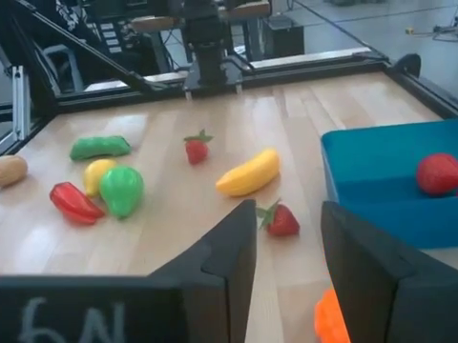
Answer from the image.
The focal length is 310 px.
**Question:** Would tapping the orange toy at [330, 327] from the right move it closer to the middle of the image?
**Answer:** yes

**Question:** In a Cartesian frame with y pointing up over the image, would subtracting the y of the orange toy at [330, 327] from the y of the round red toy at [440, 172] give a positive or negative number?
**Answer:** positive

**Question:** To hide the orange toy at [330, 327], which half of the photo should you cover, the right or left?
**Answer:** right

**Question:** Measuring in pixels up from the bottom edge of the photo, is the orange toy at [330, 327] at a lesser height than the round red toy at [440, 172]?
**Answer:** yes

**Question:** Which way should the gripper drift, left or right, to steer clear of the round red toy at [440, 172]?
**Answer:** left

